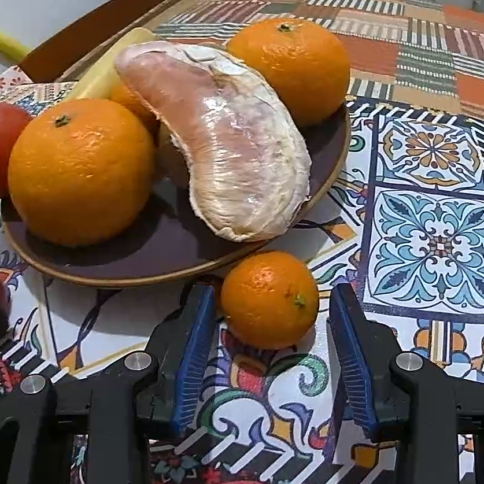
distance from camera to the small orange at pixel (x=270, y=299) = 10.7 cm
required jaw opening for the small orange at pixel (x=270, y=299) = 3.2 cm
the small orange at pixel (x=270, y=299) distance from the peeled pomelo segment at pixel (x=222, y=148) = 5.3 cm
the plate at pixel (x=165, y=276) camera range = 11.5 cm
